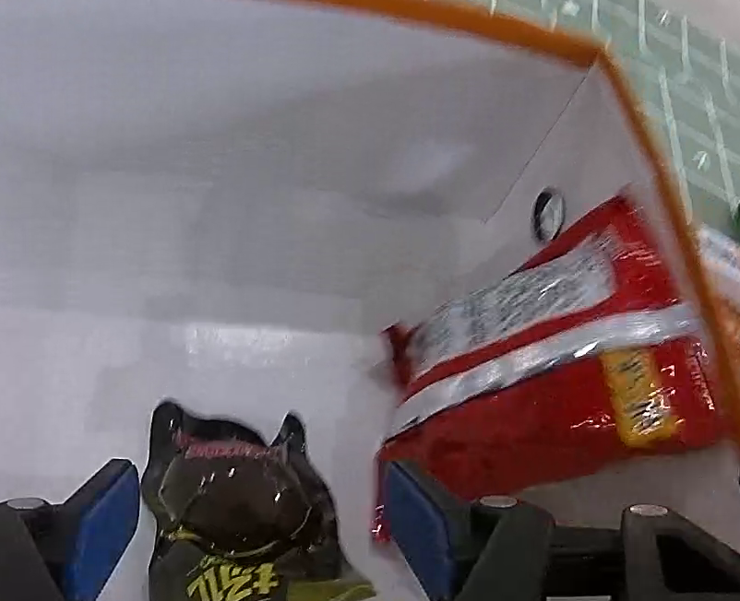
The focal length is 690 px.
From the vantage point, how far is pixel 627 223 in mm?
213

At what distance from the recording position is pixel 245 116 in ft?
0.83

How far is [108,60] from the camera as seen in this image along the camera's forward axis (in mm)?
219

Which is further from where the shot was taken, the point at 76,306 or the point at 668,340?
the point at 76,306

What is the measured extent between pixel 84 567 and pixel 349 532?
15.3 cm

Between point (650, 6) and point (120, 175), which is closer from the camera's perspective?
point (120, 175)

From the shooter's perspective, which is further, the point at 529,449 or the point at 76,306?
the point at 76,306

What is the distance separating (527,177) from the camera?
0.28 m

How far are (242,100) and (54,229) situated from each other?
3.61 inches

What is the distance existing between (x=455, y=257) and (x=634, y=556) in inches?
9.00

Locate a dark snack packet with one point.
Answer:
[249,524]

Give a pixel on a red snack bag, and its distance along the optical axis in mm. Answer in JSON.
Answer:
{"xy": [563, 359], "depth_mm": 201}

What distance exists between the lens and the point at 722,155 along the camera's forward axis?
442 millimetres

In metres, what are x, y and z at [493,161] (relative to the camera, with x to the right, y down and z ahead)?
(0.053, -0.058, 0.282)

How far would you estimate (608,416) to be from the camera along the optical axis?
7.36 inches

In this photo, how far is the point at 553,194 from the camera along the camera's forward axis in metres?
0.27

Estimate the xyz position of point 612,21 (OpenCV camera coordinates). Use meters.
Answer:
(0.200, -0.219, 0.495)

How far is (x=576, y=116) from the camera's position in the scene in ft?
0.82

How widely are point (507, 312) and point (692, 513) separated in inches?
3.51
